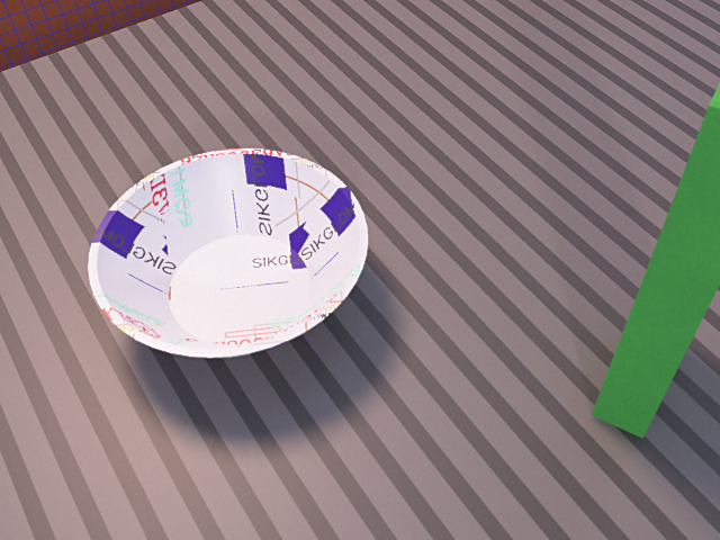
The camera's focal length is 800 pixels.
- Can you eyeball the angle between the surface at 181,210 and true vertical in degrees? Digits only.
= 38
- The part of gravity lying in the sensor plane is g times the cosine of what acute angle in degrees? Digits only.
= 50
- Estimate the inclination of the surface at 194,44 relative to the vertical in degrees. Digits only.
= 90
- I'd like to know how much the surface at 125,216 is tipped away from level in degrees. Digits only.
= 58
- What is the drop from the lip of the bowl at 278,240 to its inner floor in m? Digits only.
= 0.022
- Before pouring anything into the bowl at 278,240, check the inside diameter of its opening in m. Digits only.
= 0.078
